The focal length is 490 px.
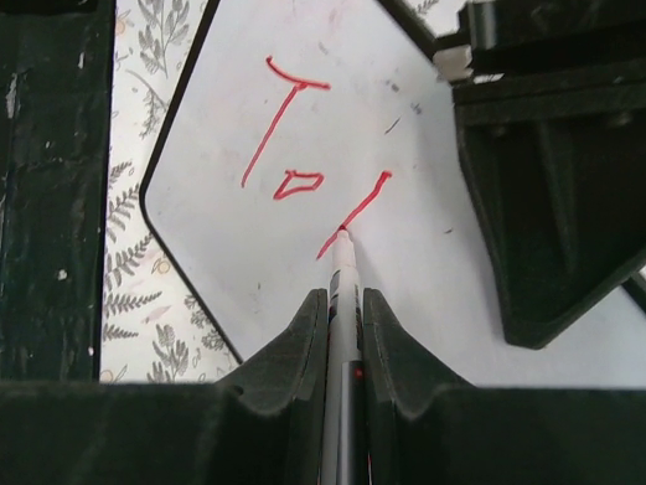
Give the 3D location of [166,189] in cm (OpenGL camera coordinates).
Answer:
(-8.7, 3.0, -27.7)

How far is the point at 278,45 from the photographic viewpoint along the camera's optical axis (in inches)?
7.35

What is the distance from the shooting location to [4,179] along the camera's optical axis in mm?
329

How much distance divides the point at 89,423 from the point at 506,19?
0.10 m

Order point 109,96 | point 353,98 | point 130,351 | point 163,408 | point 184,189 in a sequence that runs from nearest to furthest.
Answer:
point 163,408
point 353,98
point 184,189
point 130,351
point 109,96

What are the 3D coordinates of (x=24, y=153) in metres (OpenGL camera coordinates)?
(-0.198, 0.059, -0.333)

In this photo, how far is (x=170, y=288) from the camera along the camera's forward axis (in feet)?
1.00

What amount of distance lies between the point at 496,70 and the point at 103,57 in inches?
12.45

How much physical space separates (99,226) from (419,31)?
251 millimetres

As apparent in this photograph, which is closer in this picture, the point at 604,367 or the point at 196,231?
the point at 604,367

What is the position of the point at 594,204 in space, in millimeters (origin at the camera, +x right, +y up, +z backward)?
(68, 10, -118)

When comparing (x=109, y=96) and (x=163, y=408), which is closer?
(x=163, y=408)

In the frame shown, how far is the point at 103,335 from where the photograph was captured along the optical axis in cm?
30.3

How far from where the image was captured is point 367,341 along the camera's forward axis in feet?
0.34

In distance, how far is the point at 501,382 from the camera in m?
0.16

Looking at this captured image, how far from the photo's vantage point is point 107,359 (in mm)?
300

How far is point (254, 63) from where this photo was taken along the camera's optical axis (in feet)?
0.65

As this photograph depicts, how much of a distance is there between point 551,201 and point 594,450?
106 mm

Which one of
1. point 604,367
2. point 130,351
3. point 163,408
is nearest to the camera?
point 163,408

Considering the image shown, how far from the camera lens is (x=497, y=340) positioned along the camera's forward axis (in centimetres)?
16.1

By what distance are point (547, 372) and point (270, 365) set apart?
0.345ft

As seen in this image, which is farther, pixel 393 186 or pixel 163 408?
pixel 393 186
